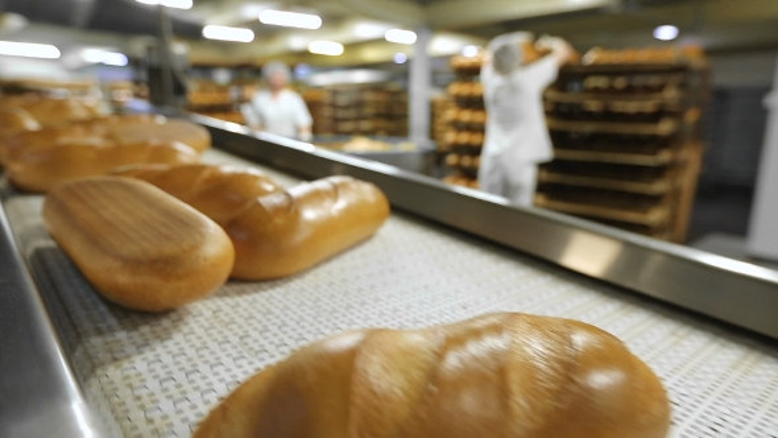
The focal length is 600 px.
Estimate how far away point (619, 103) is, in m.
4.763
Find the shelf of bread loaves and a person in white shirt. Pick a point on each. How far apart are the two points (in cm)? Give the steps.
Shelf of bread loaves: pixel (627, 139), depth ≈ 499.0 cm
Person in white shirt: pixel (517, 115), depth ≈ 425.7 cm
Offset across the image ≈ 107.6 cm
Depth offset = 499.0 - 425.7 = 73.3 cm
Straight-line distance = √(offset across the image² + depth offset²) = √(107.6² + 73.3²) = 130.2 cm
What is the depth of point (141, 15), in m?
3.612
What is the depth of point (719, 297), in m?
1.552
